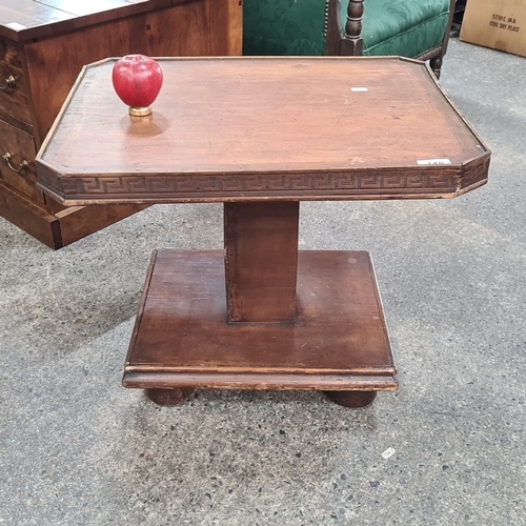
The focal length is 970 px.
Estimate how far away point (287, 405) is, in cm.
158.9
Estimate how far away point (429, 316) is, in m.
1.782
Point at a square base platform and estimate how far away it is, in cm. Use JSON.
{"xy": [260, 347], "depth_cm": 156.0}
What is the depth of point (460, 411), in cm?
158.1
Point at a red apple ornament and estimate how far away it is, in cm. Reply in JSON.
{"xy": [137, 82], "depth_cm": 139.7}
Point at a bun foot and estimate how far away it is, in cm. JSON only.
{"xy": [351, 398], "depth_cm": 156.5}
